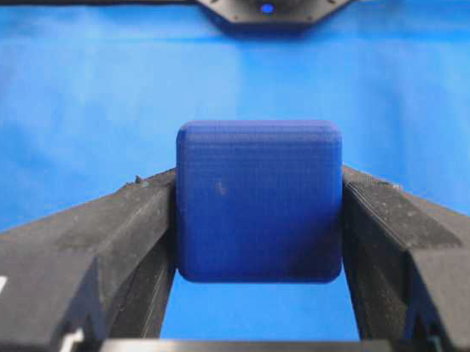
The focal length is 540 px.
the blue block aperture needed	4.2 cm
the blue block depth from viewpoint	13.8 cm
